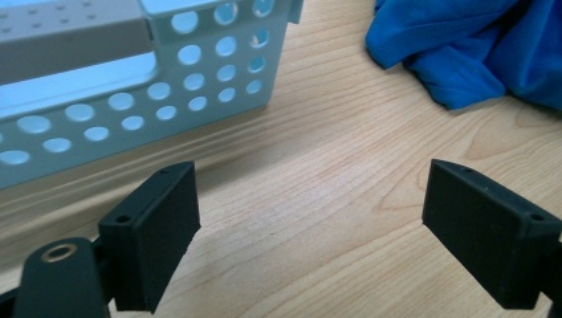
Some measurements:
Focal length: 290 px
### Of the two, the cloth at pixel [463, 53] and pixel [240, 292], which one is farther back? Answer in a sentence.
The cloth at pixel [463, 53] is further.

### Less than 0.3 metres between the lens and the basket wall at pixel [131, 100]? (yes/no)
Yes

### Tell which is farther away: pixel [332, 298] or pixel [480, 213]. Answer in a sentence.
Pixel [332, 298] is the more distant one.

